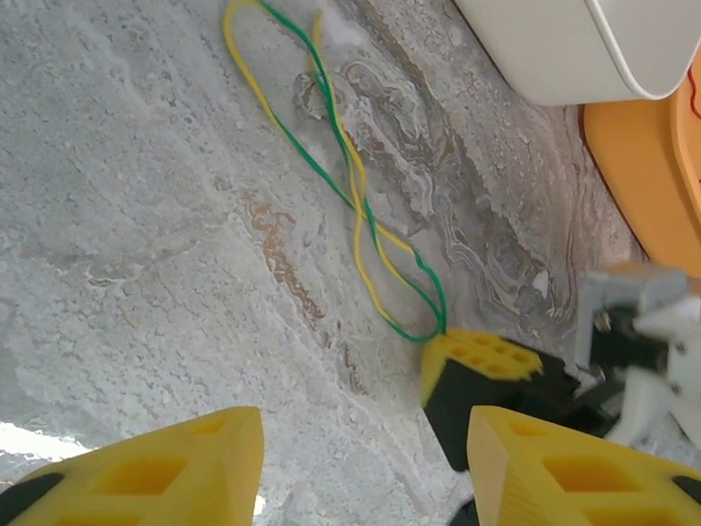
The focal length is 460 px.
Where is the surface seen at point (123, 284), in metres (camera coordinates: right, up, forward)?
(-0.086, -0.008, 0.173)

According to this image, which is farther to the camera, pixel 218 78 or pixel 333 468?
pixel 333 468

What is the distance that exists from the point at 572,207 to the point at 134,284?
303 millimetres

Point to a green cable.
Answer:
(334, 130)

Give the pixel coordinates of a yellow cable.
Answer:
(250, 80)

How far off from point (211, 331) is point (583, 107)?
30.6 centimetres

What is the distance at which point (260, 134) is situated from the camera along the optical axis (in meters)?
0.197

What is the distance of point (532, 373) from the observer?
0.695 feet

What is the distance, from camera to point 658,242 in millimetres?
372

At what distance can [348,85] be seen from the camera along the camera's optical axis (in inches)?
8.57

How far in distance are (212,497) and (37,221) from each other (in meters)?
0.134

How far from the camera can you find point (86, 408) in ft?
0.562

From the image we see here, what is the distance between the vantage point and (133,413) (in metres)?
0.181

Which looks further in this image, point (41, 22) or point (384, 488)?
point (384, 488)

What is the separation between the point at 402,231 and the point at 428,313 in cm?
5.3

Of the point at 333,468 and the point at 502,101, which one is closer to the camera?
the point at 333,468

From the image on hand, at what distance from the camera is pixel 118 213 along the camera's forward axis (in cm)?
17.0

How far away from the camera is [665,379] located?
0.489ft

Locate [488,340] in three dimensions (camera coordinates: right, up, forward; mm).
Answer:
(75, -42, 248)
